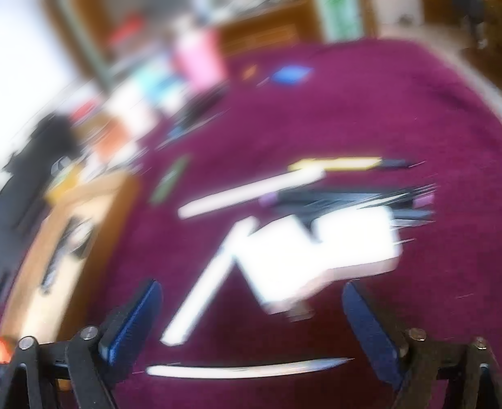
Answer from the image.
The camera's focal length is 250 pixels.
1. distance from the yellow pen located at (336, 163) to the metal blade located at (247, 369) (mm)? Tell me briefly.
I'd say 207 millimeters.
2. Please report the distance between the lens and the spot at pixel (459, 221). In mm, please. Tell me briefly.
Its depth is about 160 millimeters.
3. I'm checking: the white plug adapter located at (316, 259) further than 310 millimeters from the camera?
no
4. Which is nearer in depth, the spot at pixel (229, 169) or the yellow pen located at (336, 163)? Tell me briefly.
The yellow pen located at (336, 163) is closer.
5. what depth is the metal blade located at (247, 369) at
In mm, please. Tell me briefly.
The depth is 149 millimeters.
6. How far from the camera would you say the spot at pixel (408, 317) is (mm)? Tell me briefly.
I'd estimate 135 millimeters.
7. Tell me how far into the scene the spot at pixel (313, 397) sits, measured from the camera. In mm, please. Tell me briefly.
I'd estimate 123 millimeters.
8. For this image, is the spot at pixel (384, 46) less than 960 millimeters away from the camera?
yes
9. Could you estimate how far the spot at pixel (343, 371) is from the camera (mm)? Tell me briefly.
Roughly 129 millimeters.
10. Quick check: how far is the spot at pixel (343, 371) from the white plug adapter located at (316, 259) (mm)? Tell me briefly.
Straight line: 81 millimeters.
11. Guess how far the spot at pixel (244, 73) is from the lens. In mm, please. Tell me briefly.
Somewhere near 523 millimeters.
